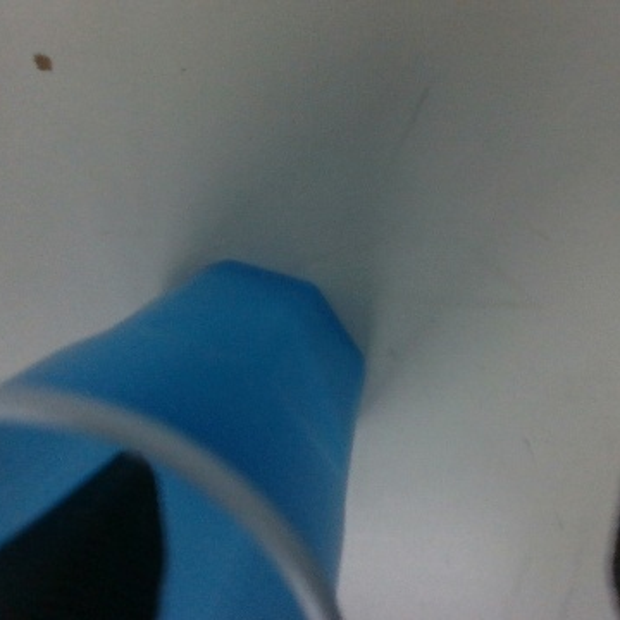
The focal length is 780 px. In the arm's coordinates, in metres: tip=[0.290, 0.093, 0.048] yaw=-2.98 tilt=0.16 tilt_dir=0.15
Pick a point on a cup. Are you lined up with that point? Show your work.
Cup: pixel (209, 448)
Going straight down, the gripper lands at: (407, 403)
Gap right in the picture ≈ -0.027 m
Gap up in the picture ≈ 0.011 m (measured in the arm's xy plane; from this camera angle, the point appears below the landing spot)
Picture right, in the arm's axes = (cos(yaw), sin(yaw)) = (cos(-2.98), sin(-2.98)) = (-0.987, -0.161)
Picture up, in the arm's axes = (-sin(yaw), cos(yaw)) = (0.161, -0.987)
Move = gap right · picture right + gap up · picture up = -0.027 · (-0.987, -0.161) + 0.011 · (0.161, -0.987) = (0.028, -0.007) m
Target = tip + move = (0.290, 0.093) + (0.028, -0.007) = (0.318, 0.086) m
Distance to move = √(0.028² + (-0.007)²) = 0.029 m
Lined up (within 0.02 m)? 0.029 ≥ 0.02, so no
